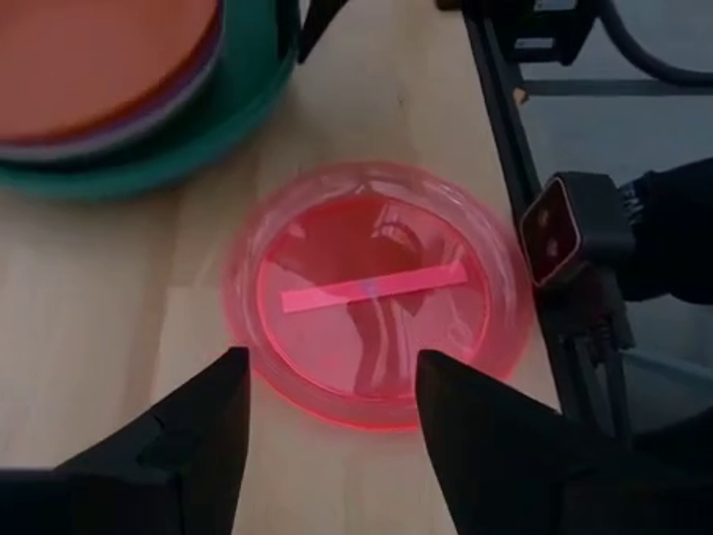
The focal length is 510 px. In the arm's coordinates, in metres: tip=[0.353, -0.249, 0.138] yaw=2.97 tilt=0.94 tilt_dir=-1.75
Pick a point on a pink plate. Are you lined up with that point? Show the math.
Pink plate: pixel (373, 291)
Going straight down, the gripper lands at: (314, 505)
Offset right in the picture ≈ 0.034 m
Offset up in the picture ≈ 0.105 m
Picture right, in the arm's axes = (cos(yaw), sin(yaw)) = (cos(2.97), sin(2.97)) = (-0.985, 0.171)
Picture up, in the arm's axes = (-sin(yaw), cos(yaw)) = (-0.171, -0.985)
Move = offset right * picture right + offset up * picture up = 0.034 * (-0.985, 0.171) + 0.105 * (-0.171, -0.985) = (-0.051, -0.098) m
New position = tip + move = (0.353, -0.249) + (-0.051, -0.098) = (0.302, -0.347) m
Distance to move = sqrt((-0.051)^2 + (-0.098)^2) = 0.110 m
Lined up (within 0.02 m)? 0.110 >= 0.02, so no
